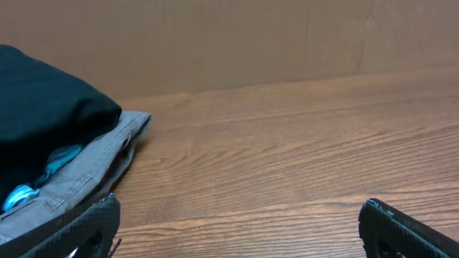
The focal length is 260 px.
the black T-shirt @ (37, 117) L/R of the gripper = left
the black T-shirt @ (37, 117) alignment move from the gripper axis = left: 20.7 cm; down: 4.0 cm
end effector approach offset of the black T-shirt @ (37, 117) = 15.9 cm
